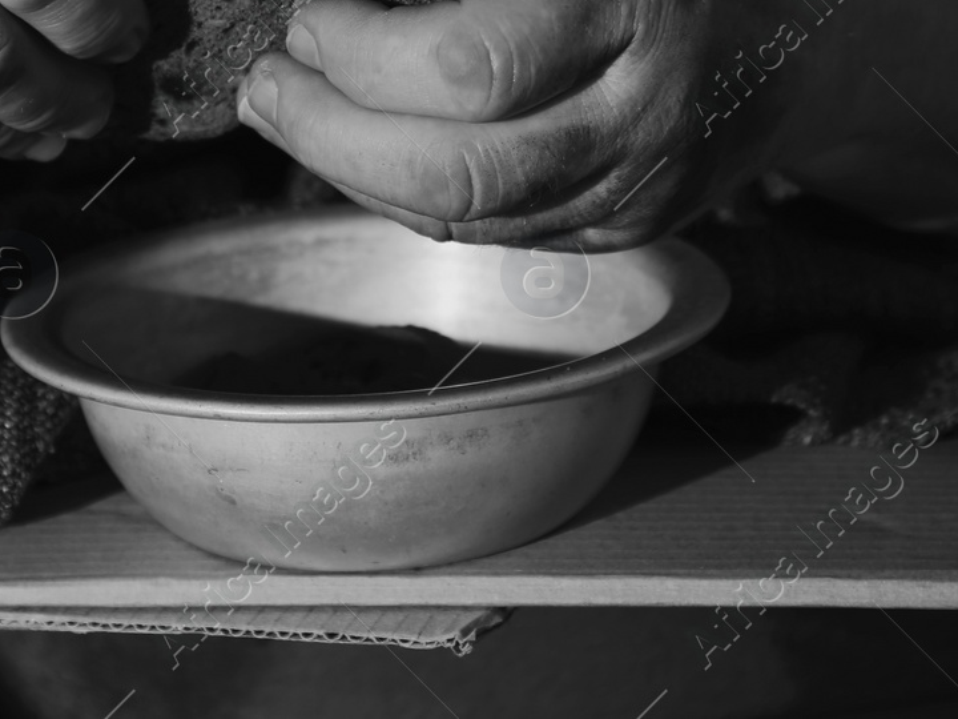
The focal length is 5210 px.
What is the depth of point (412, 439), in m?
1.048
